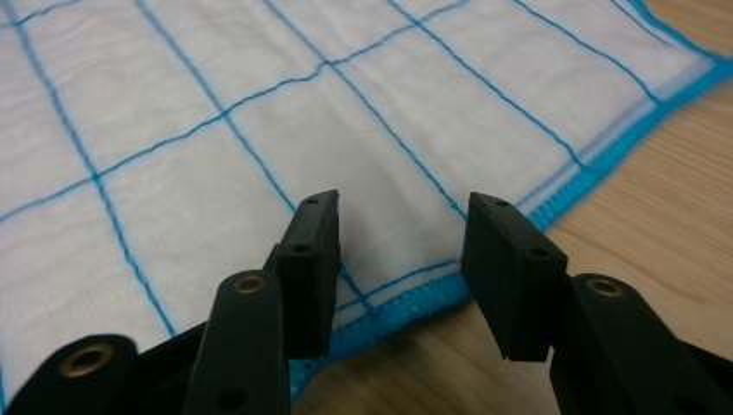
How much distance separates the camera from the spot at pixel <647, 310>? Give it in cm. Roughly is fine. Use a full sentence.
From where the picture was taken, the spot at pixel <647, 310> is about 6 centimetres away.

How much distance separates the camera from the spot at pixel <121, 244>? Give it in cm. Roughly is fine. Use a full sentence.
From where the picture was taken, the spot at pixel <121, 244> is about 11 centimetres away.

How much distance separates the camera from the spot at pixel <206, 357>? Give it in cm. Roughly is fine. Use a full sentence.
From where the picture was taken, the spot at pixel <206, 357> is about 5 centimetres away.

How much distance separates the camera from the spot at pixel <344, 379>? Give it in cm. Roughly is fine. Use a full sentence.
From where the picture was taken, the spot at pixel <344, 379> is about 10 centimetres away.

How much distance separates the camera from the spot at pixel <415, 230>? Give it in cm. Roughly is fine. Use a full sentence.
From where the picture was taken, the spot at pixel <415, 230> is about 12 centimetres away.

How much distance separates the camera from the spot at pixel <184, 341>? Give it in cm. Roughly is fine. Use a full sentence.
From where the picture was taken, the spot at pixel <184, 341> is about 6 centimetres away.

